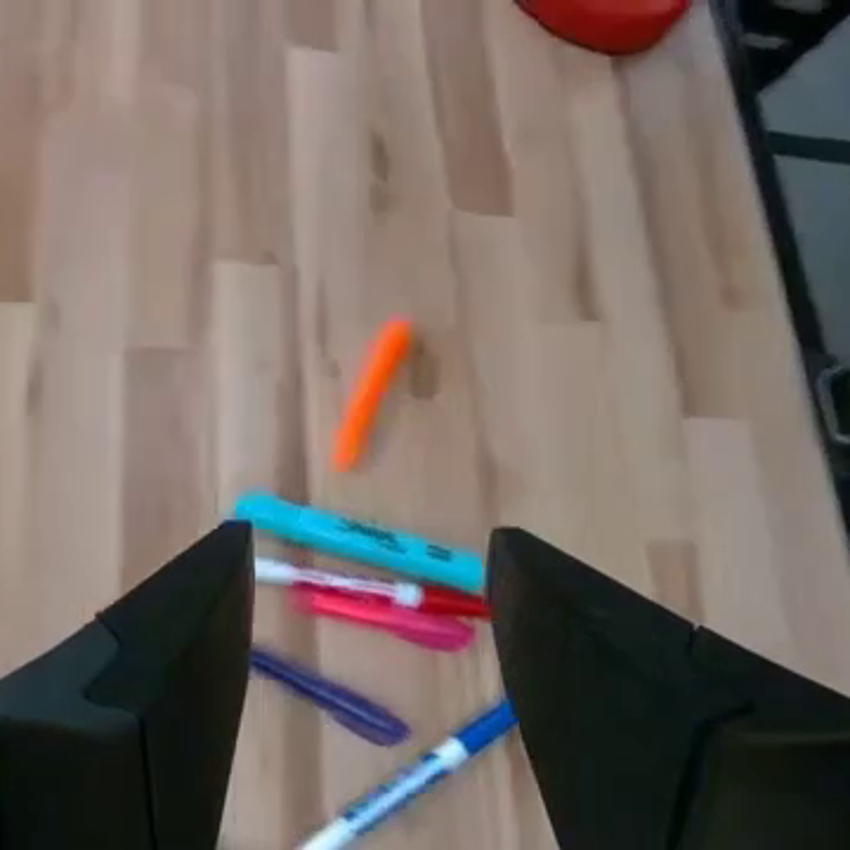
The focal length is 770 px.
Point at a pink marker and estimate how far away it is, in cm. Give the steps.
Position in the image: (440, 633)
Edges: (294, 598), (470, 640)
Span in the image = √((470 − 294)² + (640 − 598)²) = 181 px
Actual span ≈ 8.6 cm
Depth = focal length × actual span / span in the image = 770 × 8.6 / 181 = 36.6 cm
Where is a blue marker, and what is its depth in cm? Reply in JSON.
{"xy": [492, 723], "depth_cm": 35.0}
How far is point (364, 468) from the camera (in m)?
0.381
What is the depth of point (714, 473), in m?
0.432
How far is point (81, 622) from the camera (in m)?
0.328
